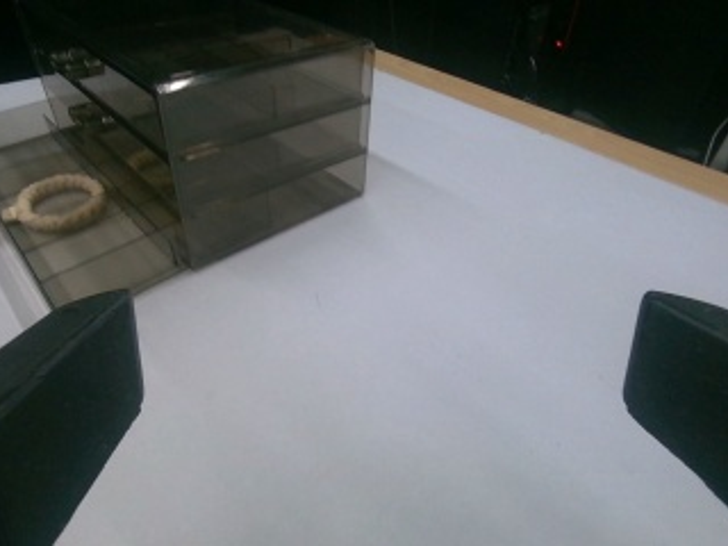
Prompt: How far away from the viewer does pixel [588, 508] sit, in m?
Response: Pixel [588, 508] sits about 0.191 m away.

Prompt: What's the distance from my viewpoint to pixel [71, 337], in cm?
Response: Close to 6.6 cm.

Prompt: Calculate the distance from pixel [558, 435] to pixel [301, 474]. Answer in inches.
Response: Approximately 4.3 in.

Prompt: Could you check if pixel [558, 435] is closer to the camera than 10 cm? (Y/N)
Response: N

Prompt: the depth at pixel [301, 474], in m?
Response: Pixel [301, 474] sits about 0.190 m away.

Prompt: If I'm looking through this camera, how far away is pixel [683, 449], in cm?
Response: Looks like 8.0 cm.

